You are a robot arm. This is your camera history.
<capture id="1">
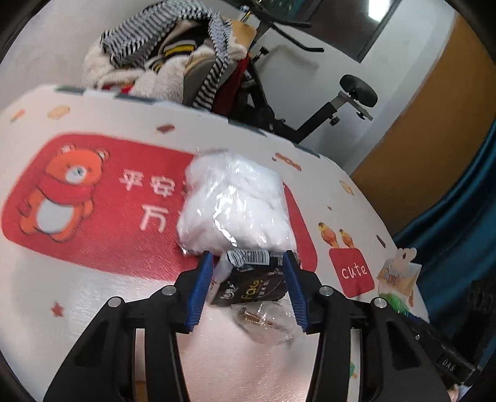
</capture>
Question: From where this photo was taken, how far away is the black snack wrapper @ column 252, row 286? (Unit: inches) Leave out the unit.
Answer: 5.0

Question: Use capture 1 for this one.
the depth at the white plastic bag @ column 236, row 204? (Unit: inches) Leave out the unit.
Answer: 5.8

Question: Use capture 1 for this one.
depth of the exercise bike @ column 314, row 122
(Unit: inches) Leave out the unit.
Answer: 32.2

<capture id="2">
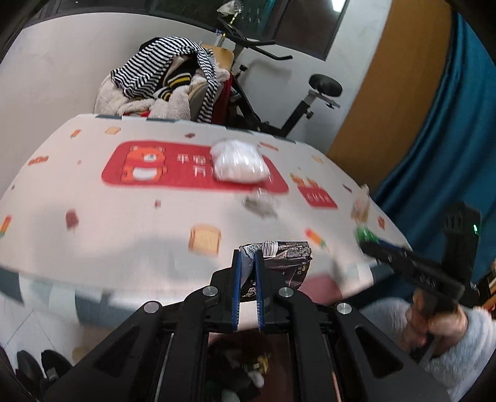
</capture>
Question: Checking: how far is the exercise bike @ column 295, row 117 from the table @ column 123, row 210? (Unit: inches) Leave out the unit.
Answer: 41.4

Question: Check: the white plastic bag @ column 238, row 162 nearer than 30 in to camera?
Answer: Yes.

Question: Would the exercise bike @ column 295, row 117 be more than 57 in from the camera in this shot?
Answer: No.

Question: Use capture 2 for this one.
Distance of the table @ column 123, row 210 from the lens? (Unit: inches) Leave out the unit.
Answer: 9.1

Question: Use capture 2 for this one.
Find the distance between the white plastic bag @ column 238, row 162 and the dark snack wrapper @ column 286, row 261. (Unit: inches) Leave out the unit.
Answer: 9.1

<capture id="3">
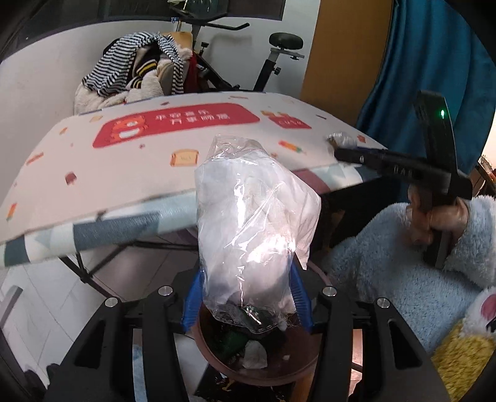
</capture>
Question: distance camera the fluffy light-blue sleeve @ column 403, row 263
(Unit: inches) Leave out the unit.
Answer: 8.6

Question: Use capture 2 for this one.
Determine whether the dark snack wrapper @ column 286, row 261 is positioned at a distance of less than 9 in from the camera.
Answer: Yes.

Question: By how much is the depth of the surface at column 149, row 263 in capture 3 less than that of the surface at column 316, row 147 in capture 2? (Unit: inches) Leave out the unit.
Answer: 25.0

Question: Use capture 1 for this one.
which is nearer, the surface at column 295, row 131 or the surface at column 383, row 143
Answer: surface at column 383, row 143

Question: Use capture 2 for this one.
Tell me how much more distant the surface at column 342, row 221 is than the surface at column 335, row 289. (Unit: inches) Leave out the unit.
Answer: 5.1

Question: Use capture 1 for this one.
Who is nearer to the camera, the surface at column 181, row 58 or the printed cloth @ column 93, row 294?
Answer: printed cloth @ column 93, row 294

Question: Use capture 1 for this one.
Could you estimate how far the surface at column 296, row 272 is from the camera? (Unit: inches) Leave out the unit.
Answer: 3.6

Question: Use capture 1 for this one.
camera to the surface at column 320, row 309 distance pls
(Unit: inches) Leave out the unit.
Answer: 2.6

